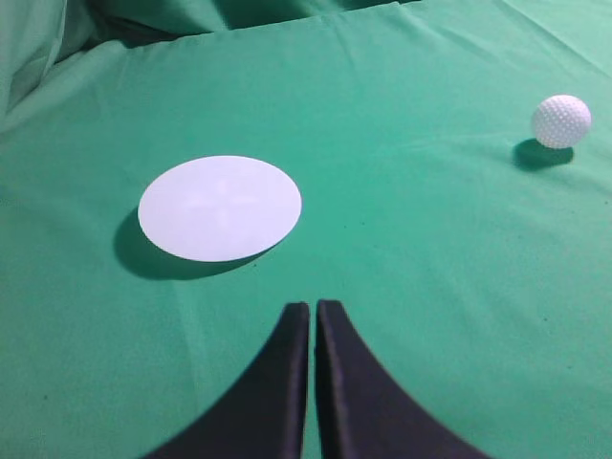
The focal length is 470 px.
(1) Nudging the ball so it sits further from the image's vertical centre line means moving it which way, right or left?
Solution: right
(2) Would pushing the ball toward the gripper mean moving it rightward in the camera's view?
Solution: no
